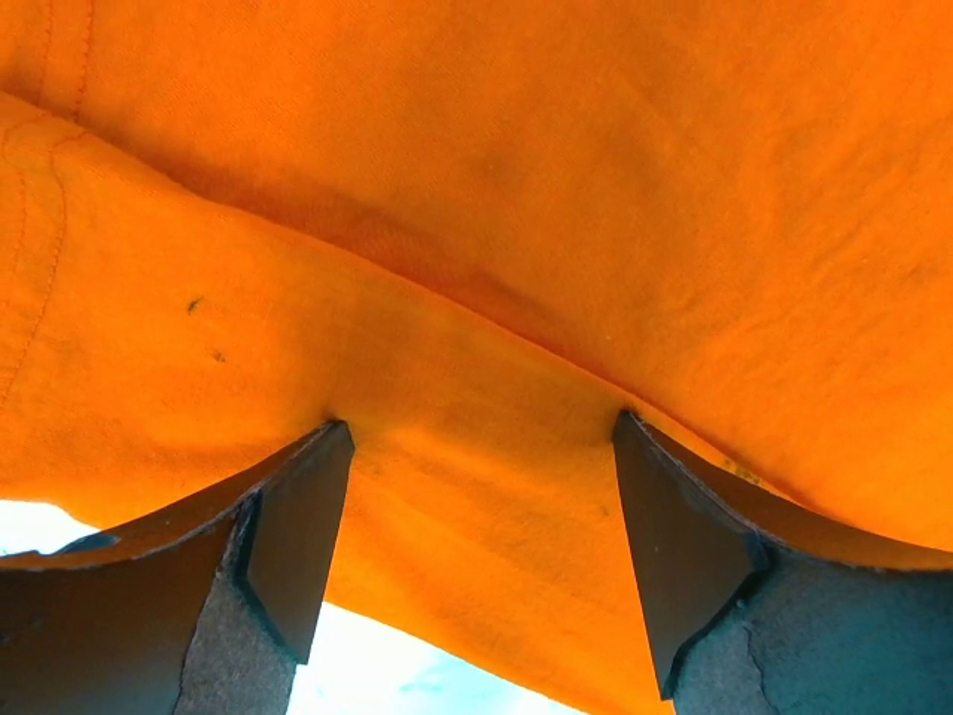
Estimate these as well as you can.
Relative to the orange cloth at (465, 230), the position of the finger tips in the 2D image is lower.
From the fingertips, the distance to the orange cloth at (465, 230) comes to 2.0 inches.
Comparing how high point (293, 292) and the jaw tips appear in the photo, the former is higher.
